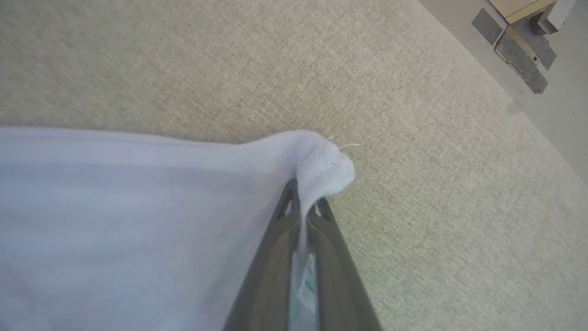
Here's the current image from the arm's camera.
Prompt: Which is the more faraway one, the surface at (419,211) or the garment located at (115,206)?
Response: surface at (419,211)

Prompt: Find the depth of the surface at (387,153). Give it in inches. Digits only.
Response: 4.9

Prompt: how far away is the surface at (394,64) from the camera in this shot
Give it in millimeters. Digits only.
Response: 129

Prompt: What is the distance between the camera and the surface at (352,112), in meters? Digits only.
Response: 0.122

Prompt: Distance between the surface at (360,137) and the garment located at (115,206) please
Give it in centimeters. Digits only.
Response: 12.4

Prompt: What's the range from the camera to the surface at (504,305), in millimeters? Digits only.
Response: 141

